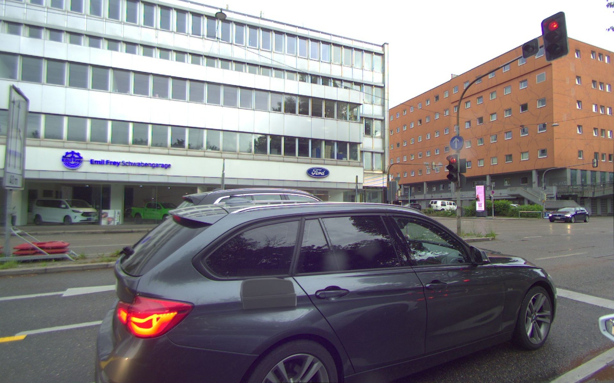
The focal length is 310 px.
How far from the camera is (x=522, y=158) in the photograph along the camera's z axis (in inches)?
2086

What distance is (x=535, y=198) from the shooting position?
159ft

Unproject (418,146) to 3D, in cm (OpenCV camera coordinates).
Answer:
(2655, -1115, 7691)

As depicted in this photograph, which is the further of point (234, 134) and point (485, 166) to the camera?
point (485, 166)

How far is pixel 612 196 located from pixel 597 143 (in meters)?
9.49

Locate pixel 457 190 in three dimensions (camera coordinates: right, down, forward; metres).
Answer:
(30.72, -0.68, 65.26)

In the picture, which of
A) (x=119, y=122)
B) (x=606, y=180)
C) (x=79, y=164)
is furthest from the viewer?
(x=606, y=180)

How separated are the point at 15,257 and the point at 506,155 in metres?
64.8

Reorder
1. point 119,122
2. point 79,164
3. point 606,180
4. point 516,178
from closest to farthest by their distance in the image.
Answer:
point 79,164, point 119,122, point 606,180, point 516,178

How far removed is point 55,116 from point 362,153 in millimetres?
26077

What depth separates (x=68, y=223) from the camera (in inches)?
820

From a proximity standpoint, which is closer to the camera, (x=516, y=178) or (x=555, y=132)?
(x=555, y=132)

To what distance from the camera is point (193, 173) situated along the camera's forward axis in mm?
23465

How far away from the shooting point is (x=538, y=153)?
50.7 meters

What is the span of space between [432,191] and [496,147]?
17309 mm

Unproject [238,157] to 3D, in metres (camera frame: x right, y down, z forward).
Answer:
(-5.58, -2.76, 24.73)

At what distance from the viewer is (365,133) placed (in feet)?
111

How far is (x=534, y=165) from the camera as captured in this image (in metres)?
51.3

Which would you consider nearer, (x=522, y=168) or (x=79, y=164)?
(x=79, y=164)

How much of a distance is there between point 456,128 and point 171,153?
60207 millimetres

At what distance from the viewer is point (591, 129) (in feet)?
176

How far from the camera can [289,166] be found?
86.3 feet

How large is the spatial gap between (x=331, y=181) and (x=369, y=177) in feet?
23.1
